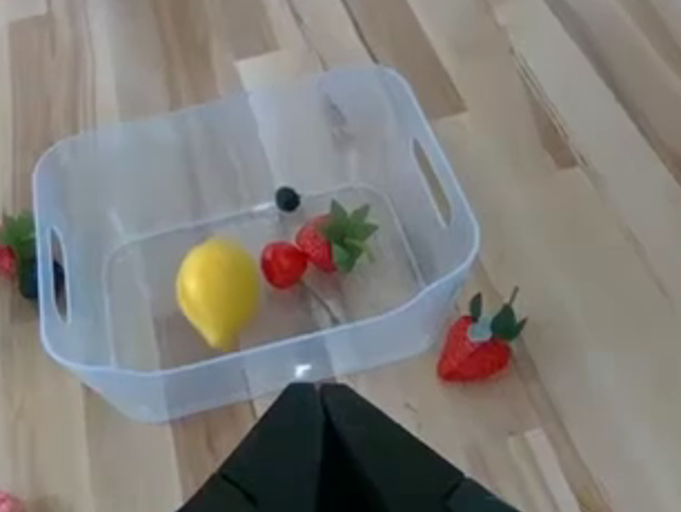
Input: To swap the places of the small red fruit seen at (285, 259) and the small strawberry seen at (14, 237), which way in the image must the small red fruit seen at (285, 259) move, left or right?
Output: left
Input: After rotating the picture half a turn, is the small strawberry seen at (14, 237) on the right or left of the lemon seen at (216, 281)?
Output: right
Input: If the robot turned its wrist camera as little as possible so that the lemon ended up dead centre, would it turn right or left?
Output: left
